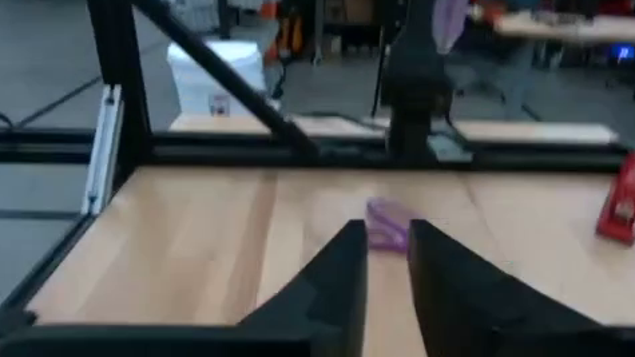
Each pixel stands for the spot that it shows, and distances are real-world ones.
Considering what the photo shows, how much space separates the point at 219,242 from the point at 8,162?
0.335 meters

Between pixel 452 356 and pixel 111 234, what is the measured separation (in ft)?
1.433

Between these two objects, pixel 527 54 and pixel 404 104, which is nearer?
pixel 404 104

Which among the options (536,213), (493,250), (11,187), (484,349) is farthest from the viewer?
(11,187)

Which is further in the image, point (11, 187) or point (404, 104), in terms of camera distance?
point (11, 187)

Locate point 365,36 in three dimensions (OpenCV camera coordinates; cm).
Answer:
(46.3, -135.4, 406.5)

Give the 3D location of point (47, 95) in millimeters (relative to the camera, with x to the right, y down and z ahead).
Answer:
(-1797, -556, 2968)

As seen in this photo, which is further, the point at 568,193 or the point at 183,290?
the point at 568,193

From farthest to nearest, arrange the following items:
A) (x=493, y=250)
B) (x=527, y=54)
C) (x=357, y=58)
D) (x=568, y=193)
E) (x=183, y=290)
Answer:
(x=357, y=58) → (x=527, y=54) → (x=568, y=193) → (x=493, y=250) → (x=183, y=290)

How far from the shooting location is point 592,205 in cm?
50.2

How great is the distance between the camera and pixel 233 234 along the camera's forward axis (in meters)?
0.447

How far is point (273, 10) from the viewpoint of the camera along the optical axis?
273.2 centimetres

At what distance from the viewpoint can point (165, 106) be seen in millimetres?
2691

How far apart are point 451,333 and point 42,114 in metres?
3.195

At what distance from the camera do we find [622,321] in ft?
1.142

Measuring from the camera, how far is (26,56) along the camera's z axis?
3685 millimetres

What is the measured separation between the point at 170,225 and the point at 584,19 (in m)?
2.741

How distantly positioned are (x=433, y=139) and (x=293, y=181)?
0.203m

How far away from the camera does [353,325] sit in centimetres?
6.6

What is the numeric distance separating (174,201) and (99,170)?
87 millimetres

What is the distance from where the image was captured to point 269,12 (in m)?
2.731

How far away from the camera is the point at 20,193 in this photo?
82.76 inches

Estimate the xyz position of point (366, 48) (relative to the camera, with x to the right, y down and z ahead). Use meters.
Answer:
(0.481, -1.252, 4.113)
